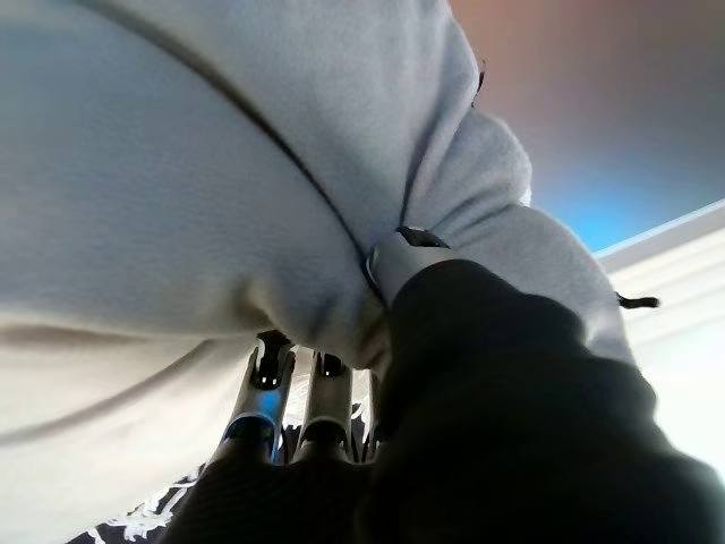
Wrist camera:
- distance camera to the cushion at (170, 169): 0.080 m.
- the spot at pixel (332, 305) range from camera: 0.097 m.
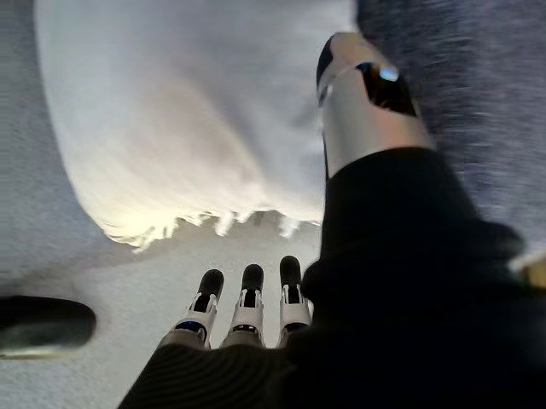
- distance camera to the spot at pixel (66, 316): 0.270 m.
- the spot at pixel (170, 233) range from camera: 0.333 m.
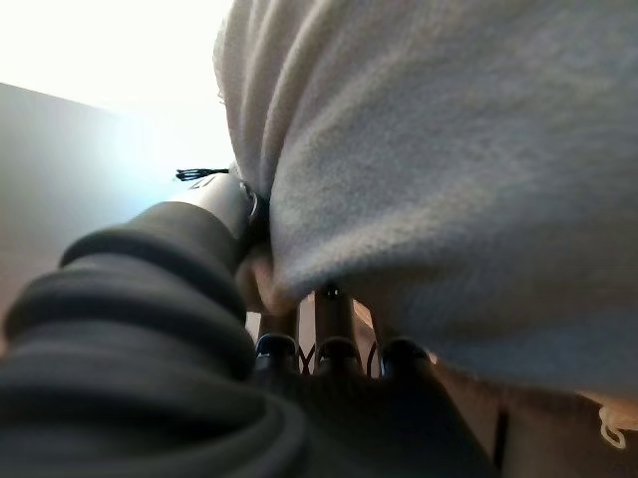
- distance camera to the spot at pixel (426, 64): 0.062 m.
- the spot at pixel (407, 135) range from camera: 0.067 m.
